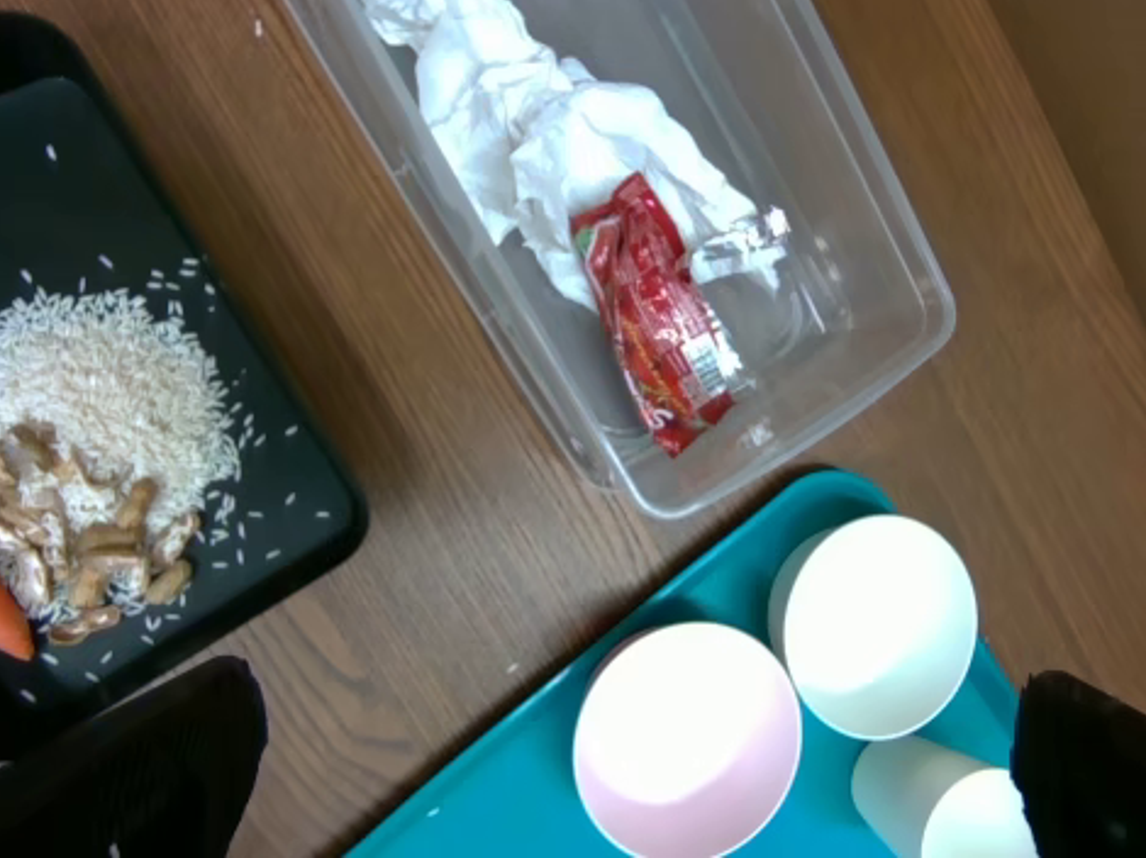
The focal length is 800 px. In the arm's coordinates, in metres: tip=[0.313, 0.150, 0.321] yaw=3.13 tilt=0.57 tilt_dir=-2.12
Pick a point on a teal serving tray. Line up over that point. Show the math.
Teal serving tray: at (496, 808)
Spot straight below the gripper: (438, 501)
Gap right in the image ≈ 0.031 m
Gap up in the image ≈ -0.160 m
Image right, in the arm's axes = (cos(yaw), sin(yaw)) = (cos(3.13), sin(3.13)) = (-1.000, 0.012)
Image up, in the arm's axes = (-sin(yaw), cos(yaw)) = (-0.012, -1.000)
Move = gap right × image right + gap up × image up = 0.031 × (-1.000, 0.012) + (-0.160) × (-0.012, -1.000) = (-0.029, 0.160) m
Target = tip + move = (0.313, 0.150) + (-0.029, 0.160) = (0.284, 0.310) m
Distance to move = √((-0.029)² + 0.160²) = 0.163 m
Lined up before moving (within 0.02 m)? 0.163 ≥ 0.02, so no
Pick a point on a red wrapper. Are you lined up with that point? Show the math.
Red wrapper: at (674, 349)
Spot straight below the gripper: (438, 501)
Gap right in the image ≈ 0.114 m
Gap up in the image ≈ 0.079 m
Image right, in the arm's axes = (cos(yaw), sin(yaw)) = (cos(3.13), sin(3.13)) = (-1.000, 0.012)
Image up, in the arm's axes = (-sin(yaw), cos(yaw)) = (-0.012, -1.000)
Move = gap right × image right + gap up × image up = 0.114 × (-1.000, 0.012) + 0.079 × (-0.012, -1.000) = (-0.115, -0.078) m
Target = tip + move = (0.313, 0.150) + (-0.115, -0.078) = (0.198, 0.072) m
Distance to move = √((-0.115)² + (-0.078)²) = 0.139 m
Lined up (within 0.02 m)? 0.139 ≥ 0.02, so no
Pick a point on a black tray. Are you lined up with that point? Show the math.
Black tray: at (67, 210)
Spot straight below the gripper: (438, 501)
Gap right in the image ≈ -0.168 m
Gap up in the image ≈ 0.135 m
Image right, in the arm's axes = (cos(yaw), sin(yaw)) = (cos(3.13), sin(3.13)) = (-1.000, 0.012)
Image up, in the arm's axes = (-sin(yaw), cos(yaw)) = (-0.012, -1.000)
Move = gap right × image right + gap up × image up = -0.168 × (-1.000, 0.012) + 0.135 × (-0.012, -1.000) = (0.166, -0.137) m
Target = tip + move = (0.313, 0.150) + (0.166, -0.137) = (0.479, 0.013) m
Distance to move = √(0.166² + (-0.137)²) = 0.215 m
Lined up (within 0.02 m)? 0.215 ≥ 0.02, so no
